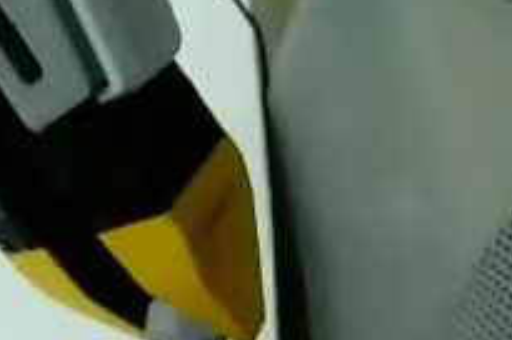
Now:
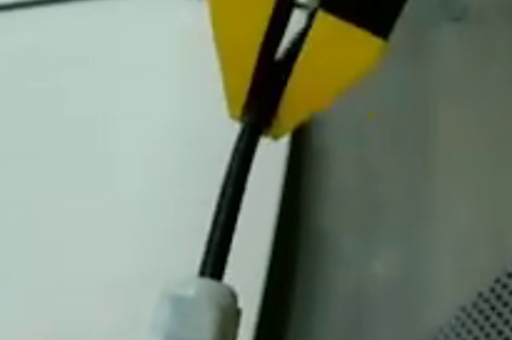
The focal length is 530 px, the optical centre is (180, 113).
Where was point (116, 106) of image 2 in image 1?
hidden
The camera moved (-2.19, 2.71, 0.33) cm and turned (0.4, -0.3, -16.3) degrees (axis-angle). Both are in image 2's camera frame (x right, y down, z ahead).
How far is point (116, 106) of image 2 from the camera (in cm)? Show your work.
Same point in image 1: hidden, so can't triangulate
Estimated depth ≈ 33.9 cm
